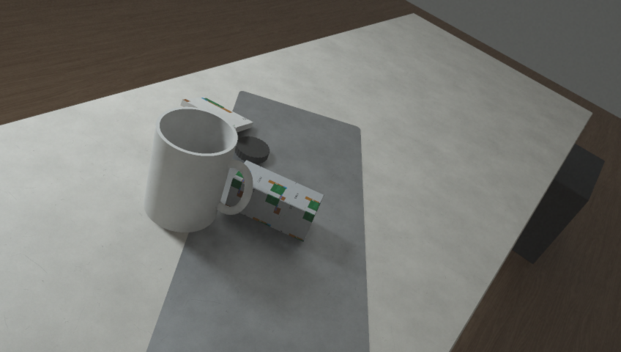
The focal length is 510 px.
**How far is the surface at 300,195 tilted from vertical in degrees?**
90

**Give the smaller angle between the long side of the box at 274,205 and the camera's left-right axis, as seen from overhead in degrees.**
17

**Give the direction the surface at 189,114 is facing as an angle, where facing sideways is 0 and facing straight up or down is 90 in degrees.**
0

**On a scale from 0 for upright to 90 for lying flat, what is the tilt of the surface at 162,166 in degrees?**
0

